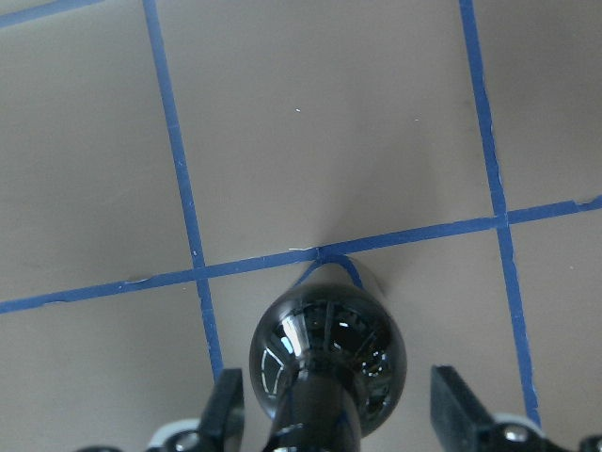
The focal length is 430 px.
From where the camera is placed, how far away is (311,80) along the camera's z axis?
1.126ft

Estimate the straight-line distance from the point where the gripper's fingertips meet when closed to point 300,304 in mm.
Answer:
44

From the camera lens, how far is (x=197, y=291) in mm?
361

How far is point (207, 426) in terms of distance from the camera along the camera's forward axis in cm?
11.5

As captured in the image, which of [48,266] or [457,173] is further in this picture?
[48,266]

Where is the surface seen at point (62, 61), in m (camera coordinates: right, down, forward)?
(-0.205, -0.136, 0.363)

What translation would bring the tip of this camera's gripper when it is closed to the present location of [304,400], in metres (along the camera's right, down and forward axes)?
(-0.012, -0.002, -0.019)

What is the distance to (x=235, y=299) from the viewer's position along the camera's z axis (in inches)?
14.09

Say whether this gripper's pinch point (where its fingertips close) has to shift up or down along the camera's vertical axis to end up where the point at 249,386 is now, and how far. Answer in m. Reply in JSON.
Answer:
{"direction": "down", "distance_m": 0.075}

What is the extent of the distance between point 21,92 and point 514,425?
16.75 inches

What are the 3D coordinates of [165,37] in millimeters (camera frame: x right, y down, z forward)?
(-115, -151, 353)

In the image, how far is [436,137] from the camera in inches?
13.21

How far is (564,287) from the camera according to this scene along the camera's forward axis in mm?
331

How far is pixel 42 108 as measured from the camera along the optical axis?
1.205 ft

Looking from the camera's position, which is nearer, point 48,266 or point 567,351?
point 567,351

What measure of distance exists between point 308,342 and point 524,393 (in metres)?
0.244

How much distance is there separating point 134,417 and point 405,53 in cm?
37.5

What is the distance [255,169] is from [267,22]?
116 millimetres

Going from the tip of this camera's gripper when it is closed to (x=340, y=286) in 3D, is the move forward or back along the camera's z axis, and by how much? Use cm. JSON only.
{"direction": "forward", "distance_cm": 4.3}

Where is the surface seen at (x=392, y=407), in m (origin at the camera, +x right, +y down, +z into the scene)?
(0.038, 0.081, 0.190)

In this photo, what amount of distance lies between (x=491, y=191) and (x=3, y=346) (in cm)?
43.4

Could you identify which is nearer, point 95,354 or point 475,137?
point 475,137

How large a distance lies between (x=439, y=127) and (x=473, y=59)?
5.6cm

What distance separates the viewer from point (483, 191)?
33.4 cm

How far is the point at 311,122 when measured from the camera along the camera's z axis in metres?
0.345
